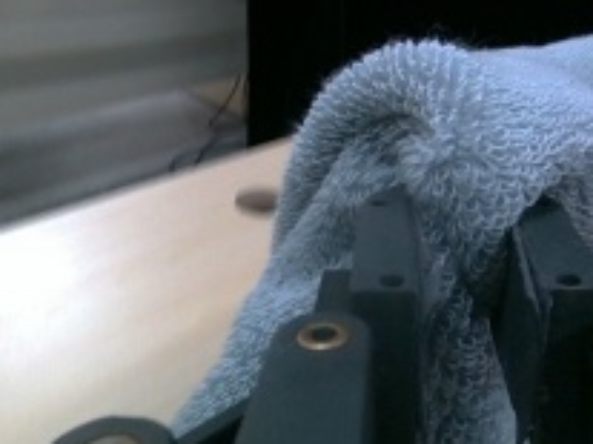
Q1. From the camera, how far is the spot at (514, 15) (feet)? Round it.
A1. Depth: 4 feet.

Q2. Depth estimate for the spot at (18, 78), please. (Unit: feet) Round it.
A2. Maybe 5 feet.

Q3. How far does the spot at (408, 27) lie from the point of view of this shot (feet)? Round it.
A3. Close to 5 feet.

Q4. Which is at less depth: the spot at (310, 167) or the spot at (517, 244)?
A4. That would be the spot at (517, 244).

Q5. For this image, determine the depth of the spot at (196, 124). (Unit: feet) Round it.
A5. About 7 feet.

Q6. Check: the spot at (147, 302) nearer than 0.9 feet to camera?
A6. No

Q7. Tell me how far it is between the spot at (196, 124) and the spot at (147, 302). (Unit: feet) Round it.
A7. 6 feet

